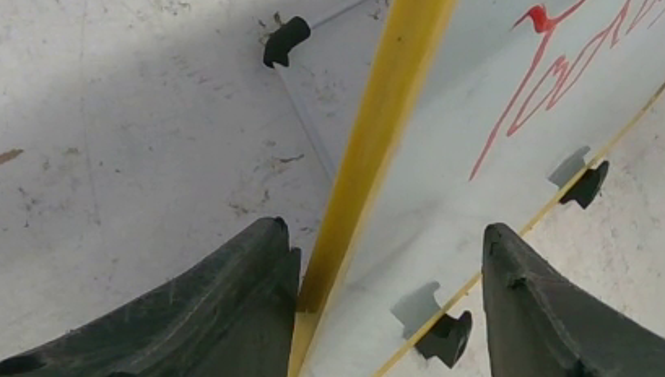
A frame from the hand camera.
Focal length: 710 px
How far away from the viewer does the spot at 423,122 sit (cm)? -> ~11.7 centimetres
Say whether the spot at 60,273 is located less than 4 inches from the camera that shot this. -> no
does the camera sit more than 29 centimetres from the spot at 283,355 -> no
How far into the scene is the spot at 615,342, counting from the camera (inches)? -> ~3.2 inches
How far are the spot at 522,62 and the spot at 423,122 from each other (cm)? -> ~3.4 centimetres
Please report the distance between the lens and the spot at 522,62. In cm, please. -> ~13.8 centimetres
